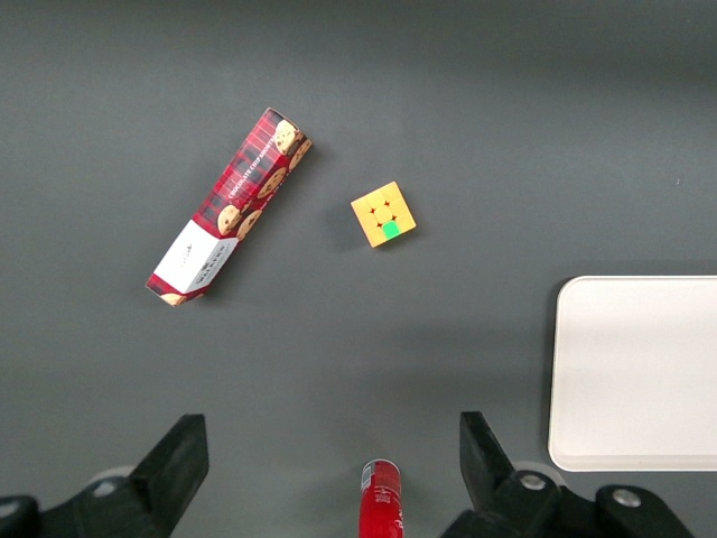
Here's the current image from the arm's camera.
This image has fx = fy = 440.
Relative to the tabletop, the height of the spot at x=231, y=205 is 3.4 inches.
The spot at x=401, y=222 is 2.2 inches above the tabletop.
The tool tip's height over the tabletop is 15.4 inches.
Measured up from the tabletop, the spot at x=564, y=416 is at 0.0 inches.
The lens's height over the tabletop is 21.5 inches.
